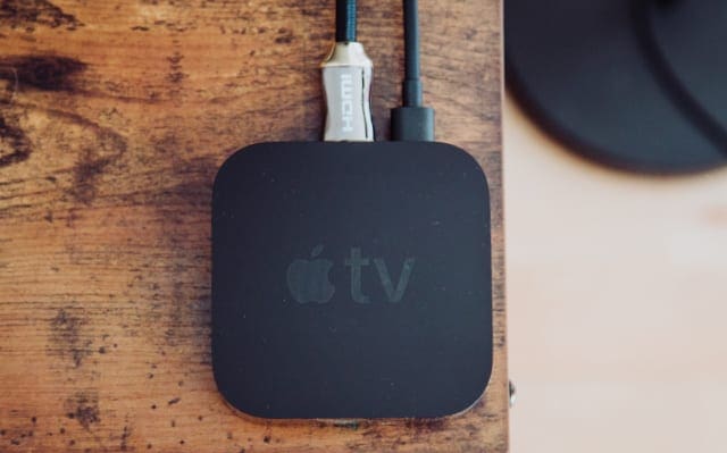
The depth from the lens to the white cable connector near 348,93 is 46 centimetres.
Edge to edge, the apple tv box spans 10 centimetres.
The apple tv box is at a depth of 45 centimetres.
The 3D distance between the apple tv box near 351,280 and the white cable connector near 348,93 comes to 7 centimetres.
